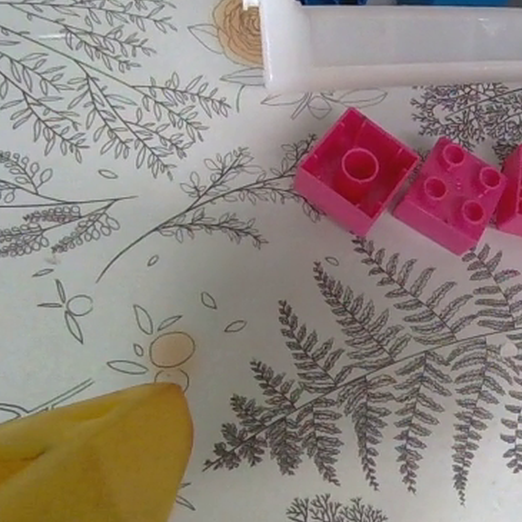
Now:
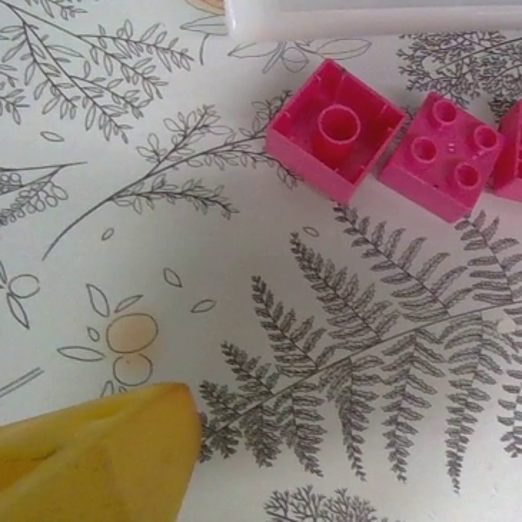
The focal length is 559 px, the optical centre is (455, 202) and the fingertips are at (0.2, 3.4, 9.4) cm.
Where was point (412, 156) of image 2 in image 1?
[424, 194]
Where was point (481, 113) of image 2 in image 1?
[486, 156]
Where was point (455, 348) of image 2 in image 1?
[461, 369]
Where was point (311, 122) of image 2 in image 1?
[333, 163]
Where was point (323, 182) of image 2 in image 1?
[345, 216]
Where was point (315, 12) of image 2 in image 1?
[342, 67]
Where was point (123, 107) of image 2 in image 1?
[169, 149]
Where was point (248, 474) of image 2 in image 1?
[272, 481]
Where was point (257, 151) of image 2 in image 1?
[285, 188]
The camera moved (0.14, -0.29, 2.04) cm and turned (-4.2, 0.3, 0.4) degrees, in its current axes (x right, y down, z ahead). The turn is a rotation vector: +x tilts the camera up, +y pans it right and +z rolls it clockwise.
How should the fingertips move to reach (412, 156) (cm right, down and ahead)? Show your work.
Same point in image 1: (424, 194)
Lens distortion: small
Without the rotation = (424, 194) rotated by (4.2, -0.3, -0.4) degrees = (421, 153)
Disparity in x = 421 - 412 = 9 px, too small to triangulate
Estimated depth: about 17.6 cm
Right of the camera = (x - centre x) * depth / focal length = (412 - 455) * 17.6 / 559 = -1.4 cm
Down from the camera = (y - centre y) * depth / focal length = (156 - 202) * 17.6 / 559 = -1.4 cm
Offset = (right, down, depth) - fingertips = (-1.4, -1.4, 17.6) - (0.2, 3.4, 9.4) = (-1.6, -4.8, 8.2) cm
Between the fingers? no
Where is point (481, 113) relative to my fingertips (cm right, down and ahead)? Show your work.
Same point in image 1: (486, 156)
Lens distortion: small
Without the rotation = (486, 156) rotated by (4.2, -0.3, -0.4) degrees = (483, 114)
Disparity in x = 483 - 481 = 2 px, too small to triangulate
Estimated depth: about 21.8 cm
Right of the camera = (x - centre x) * depth / focal length = (481 - 455) * 21.8 / 559 = 1.0 cm
Down from the camera = (y - centre y) * depth / focal length = (113 - 202) * 21.8 / 559 = -3.5 cm
Offset = (right, down, depth) - fingertips = (1.0, -3.5, 21.8) - (0.2, 3.4, 9.4) = (0.8, -6.9, 12.4) cm
Between the fingers? no
